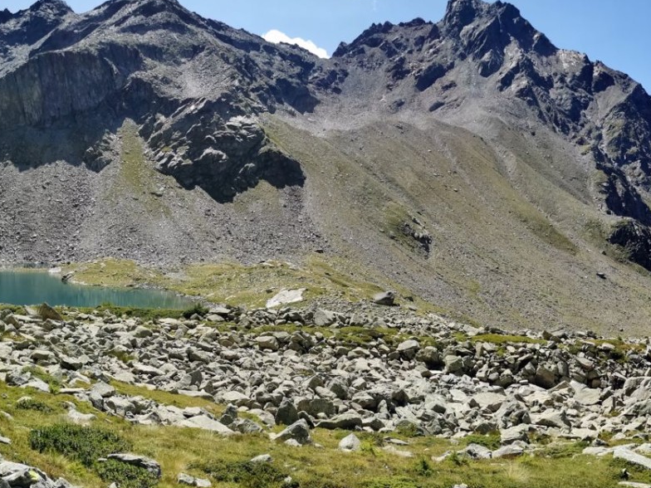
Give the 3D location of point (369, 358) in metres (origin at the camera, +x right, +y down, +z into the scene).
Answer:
(3.55, 8.64, 48.39)

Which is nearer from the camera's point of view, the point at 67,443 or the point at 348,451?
the point at 67,443

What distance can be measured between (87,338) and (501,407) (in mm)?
27754

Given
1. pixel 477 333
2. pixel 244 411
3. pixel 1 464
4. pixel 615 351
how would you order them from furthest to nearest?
pixel 477 333, pixel 615 351, pixel 244 411, pixel 1 464

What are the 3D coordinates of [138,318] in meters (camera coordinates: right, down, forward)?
(-15.88, 6.48, 59.73)

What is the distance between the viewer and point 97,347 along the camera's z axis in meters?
43.7

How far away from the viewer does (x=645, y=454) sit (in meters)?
24.6

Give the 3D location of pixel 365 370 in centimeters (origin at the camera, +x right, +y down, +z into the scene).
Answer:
(295, 871, 4408)

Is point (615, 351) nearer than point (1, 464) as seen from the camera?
No

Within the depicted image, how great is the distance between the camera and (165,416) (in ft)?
94.3

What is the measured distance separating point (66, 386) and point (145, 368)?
8.05m

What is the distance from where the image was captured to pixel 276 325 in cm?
5735

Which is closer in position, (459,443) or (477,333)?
(459,443)

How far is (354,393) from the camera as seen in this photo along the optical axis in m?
36.6

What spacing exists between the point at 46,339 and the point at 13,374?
43.6ft

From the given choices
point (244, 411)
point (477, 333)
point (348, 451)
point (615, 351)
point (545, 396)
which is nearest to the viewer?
point (348, 451)

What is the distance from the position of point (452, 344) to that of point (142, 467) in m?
34.9

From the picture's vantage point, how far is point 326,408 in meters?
32.7

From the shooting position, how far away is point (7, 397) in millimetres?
26450

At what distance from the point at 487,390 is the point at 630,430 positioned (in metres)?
11.8

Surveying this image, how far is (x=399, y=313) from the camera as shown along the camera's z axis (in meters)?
76.1

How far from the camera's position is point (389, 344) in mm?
51472

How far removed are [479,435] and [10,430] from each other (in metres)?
20.0
